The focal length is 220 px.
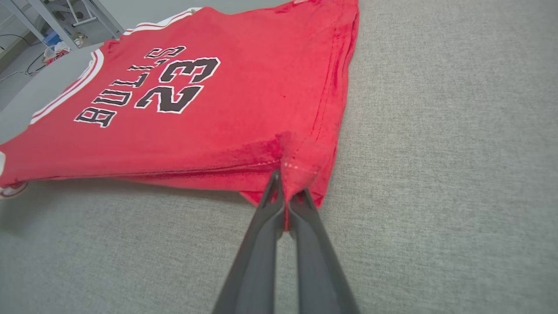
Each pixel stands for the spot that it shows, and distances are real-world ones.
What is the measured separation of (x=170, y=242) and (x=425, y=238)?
6.85 inches

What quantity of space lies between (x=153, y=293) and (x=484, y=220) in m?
0.22

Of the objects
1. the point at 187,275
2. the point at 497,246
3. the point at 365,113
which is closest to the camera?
the point at 497,246

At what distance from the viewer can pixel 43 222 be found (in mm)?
210

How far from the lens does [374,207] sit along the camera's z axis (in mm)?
137

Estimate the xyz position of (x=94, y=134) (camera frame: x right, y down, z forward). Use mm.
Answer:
(-193, -22, 220)

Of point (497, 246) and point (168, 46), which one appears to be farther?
point (168, 46)

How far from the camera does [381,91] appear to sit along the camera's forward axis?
0.18m

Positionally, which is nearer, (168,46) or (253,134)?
(253,134)

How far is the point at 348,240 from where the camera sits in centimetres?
13.2

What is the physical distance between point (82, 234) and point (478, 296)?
29.7cm

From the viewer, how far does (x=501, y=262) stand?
0.358ft

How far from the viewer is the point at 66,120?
0.25 m

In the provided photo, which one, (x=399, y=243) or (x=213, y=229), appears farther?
(x=213, y=229)

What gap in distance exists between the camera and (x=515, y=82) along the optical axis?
15.4 centimetres

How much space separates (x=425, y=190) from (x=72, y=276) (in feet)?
0.94

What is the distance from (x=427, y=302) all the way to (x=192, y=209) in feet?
0.53

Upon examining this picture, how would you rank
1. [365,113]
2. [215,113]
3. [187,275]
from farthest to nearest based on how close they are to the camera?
[215,113] → [365,113] → [187,275]

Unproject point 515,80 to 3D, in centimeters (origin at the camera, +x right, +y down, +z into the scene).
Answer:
(18.4, -5.9, 15.5)

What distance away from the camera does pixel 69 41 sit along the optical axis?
1004mm

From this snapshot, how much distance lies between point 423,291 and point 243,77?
215 mm

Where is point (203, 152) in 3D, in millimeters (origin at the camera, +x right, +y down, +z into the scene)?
(-60, -3, 172)

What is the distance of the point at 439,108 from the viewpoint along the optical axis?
15.7 centimetres
